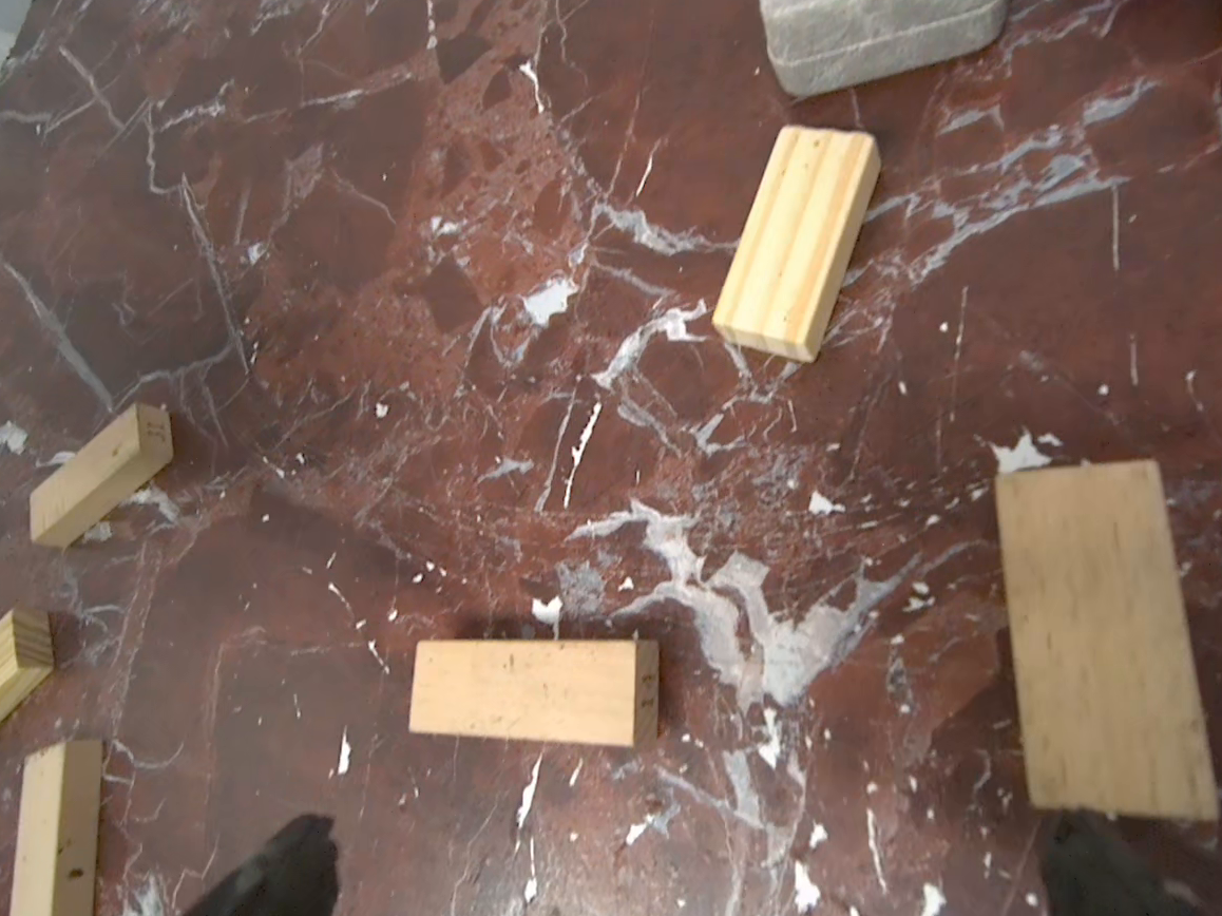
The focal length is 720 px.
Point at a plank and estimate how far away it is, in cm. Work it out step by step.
Location: (64, 774)
Opposite edges: (15, 861), (93, 869)
Apparent span = sqrt((93 - 15)**2 + (869 - 861)**2) = 78 px
True span ~ 3.0 cm
Depth = focal length * true span / apparent span = 720 * 3.0 / 78 = 27.7 cm
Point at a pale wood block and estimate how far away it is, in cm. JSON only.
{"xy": [529, 690], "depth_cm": 20.0}
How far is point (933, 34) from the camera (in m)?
0.20
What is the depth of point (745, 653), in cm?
19.2
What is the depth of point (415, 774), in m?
0.23
